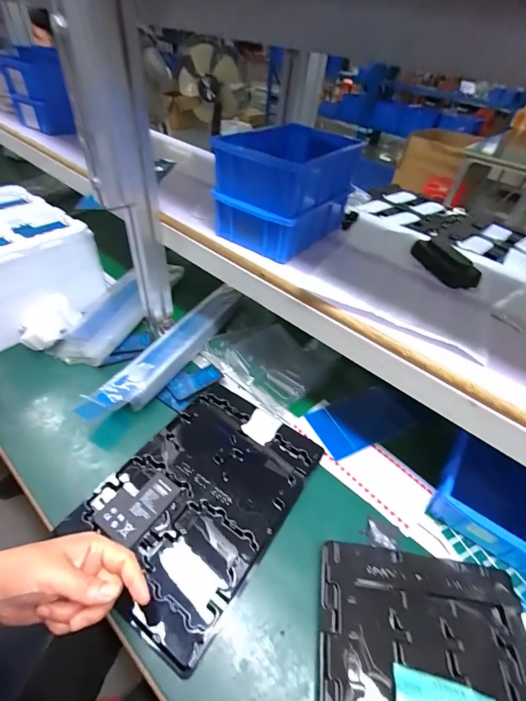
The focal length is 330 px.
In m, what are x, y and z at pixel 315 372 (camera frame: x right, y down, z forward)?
(0.095, 0.039, 0.592)

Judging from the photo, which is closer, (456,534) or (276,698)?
(276,698)

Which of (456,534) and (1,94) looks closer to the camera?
(456,534)

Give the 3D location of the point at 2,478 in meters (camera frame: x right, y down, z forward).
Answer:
(-0.830, 0.409, 1.054)

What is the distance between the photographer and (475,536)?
420mm

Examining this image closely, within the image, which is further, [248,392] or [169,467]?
[248,392]

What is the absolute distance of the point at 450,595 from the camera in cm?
36.4

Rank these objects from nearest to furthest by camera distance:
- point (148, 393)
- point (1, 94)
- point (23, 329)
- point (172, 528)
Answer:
point (172, 528), point (148, 393), point (23, 329), point (1, 94)

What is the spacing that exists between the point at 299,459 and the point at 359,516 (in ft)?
0.34

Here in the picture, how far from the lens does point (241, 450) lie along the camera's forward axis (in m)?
0.48

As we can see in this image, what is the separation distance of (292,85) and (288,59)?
0.133 feet

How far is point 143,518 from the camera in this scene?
40.2 centimetres

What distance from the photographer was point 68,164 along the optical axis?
62.7 centimetres

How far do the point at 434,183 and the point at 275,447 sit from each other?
103.82 inches

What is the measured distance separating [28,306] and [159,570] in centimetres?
47.5

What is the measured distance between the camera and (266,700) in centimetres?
31.3

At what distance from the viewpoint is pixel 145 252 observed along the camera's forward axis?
56.3 cm

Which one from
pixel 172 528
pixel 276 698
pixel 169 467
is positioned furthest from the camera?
pixel 169 467

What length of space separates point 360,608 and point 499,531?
194 millimetres

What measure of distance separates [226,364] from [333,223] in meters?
0.30

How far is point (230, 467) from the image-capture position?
1.512ft

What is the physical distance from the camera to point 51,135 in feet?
2.35

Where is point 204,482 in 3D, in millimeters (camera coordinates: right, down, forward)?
(-78, 175, 436)
